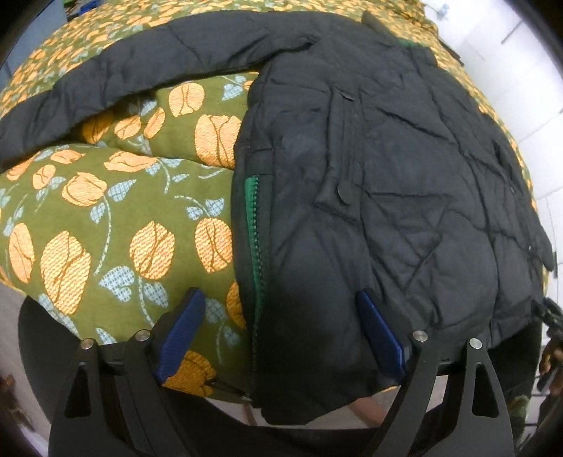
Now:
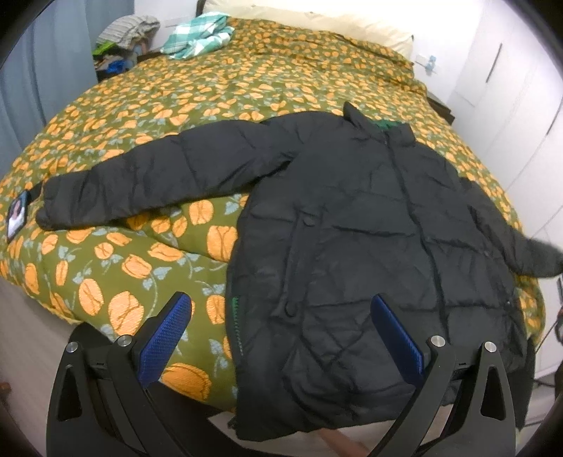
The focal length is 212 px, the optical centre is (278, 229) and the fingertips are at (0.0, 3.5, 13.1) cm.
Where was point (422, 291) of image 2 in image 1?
[473, 205]
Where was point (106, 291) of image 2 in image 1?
[37, 237]
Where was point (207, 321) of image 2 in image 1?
[198, 266]
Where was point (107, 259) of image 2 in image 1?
[45, 186]
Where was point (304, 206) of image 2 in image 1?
[336, 83]
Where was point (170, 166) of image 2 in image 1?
[157, 50]
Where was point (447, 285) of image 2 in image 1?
[490, 207]
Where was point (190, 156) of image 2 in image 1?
[183, 38]
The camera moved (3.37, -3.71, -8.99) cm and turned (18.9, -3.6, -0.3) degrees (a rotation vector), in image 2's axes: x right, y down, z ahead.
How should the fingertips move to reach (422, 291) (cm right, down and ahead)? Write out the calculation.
Match in image 1: (473, 205)
Lens distortion: too large to triangulate
Depth by eye ≈ 21.6 cm
Right of the camera ≈ 18.3 cm
Down from the camera ≈ 8.0 cm
From the fingertips = (right, down, depth) − fingertips = (18.3, 8.0, 21.6) − (0.0, 3.5, 13.1) = (18.3, 4.5, 8.5) cm
If I closed now, would that point be between the fingertips? no
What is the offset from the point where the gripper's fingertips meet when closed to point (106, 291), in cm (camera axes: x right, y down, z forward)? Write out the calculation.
Match in image 1: (37, 237)
Lens distortion: too large to triangulate
Depth by eye ≈ 15.9 cm
Right of the camera ≈ -17.8 cm
Down from the camera ≈ 6.4 cm
From the fingertips = (right, down, depth) − fingertips = (-17.8, 6.4, 15.9) − (0.0, 3.5, 13.1) = (-17.8, 2.9, 2.8) cm
If I closed now, would that point be between the fingertips? no
